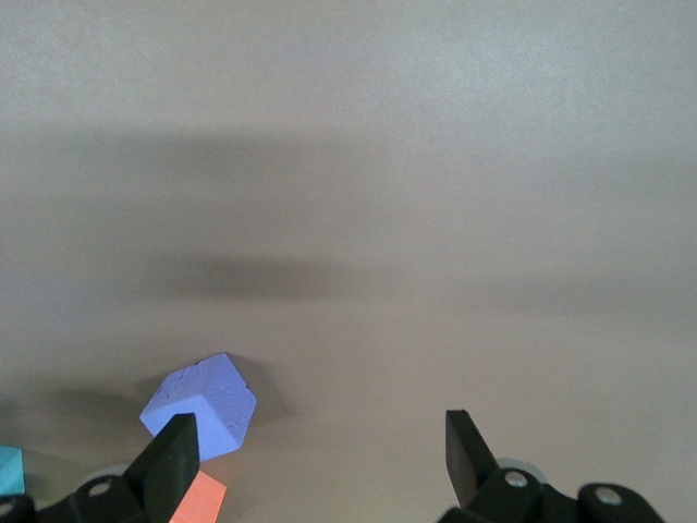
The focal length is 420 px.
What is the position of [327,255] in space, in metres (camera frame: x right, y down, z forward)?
(-0.019, -0.006, 0.338)

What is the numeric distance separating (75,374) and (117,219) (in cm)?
15.9

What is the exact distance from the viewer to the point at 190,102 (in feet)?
0.982

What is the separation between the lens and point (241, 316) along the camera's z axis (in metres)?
0.358

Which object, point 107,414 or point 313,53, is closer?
point 313,53

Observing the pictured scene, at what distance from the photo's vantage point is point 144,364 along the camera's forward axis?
376 mm

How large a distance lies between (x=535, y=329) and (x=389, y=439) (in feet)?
0.558

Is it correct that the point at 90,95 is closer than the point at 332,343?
Yes

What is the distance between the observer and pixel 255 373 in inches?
14.87

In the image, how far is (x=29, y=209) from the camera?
0.328 metres

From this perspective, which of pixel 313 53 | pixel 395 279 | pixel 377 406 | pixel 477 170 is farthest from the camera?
pixel 377 406

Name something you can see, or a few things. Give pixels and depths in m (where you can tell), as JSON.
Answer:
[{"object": "orange block", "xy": [196, 501], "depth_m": 0.391}, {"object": "dark purple block", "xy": [202, 405]}]

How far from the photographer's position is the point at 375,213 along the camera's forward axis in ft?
1.069

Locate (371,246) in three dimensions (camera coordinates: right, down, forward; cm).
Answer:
(1.6, -1.3, 33.5)

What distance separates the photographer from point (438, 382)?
37.9 cm

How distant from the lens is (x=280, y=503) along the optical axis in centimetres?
43.2

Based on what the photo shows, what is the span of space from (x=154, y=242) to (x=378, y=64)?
0.219 m

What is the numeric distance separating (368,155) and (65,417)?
1.226 ft
